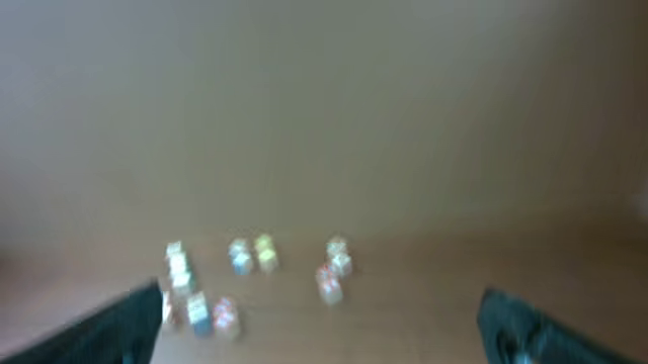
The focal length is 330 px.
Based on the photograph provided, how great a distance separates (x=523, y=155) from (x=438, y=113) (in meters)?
0.190

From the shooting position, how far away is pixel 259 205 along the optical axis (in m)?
0.729

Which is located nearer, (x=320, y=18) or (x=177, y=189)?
(x=320, y=18)

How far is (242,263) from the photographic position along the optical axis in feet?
2.218

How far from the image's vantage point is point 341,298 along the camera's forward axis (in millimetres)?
588

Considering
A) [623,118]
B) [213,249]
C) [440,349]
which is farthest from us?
[213,249]

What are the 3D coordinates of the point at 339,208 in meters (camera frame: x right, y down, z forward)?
(0.041, 0.061, 0.715)

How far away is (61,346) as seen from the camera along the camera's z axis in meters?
0.060

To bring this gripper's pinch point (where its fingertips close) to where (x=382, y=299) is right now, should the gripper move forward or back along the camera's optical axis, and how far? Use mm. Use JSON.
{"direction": "forward", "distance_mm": 479}

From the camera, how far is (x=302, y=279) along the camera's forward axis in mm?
645

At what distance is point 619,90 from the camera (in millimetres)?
562

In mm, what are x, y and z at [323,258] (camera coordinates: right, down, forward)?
(5, 164, 698)

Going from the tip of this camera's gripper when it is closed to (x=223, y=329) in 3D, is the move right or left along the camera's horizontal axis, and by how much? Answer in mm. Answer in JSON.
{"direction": "left", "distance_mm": 158}

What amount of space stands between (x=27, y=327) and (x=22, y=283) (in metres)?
0.189

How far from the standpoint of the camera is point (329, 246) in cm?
73.1

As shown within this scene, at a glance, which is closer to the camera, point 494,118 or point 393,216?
point 494,118

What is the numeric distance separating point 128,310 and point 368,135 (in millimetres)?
586

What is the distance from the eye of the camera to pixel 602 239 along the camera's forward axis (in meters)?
0.632

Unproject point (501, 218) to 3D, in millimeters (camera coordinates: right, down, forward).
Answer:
(385, 81, 695)

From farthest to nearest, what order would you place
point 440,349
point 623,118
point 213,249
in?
point 213,249, point 623,118, point 440,349

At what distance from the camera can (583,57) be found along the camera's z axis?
54.2 centimetres

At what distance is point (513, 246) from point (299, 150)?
0.468 metres

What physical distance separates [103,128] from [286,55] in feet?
1.366

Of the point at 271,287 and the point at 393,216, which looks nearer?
the point at 271,287

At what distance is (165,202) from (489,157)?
0.698m

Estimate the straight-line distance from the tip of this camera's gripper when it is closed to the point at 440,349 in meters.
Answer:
0.468

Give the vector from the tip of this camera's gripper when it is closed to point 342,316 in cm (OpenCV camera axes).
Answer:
(3.7, 19.4, 45.6)
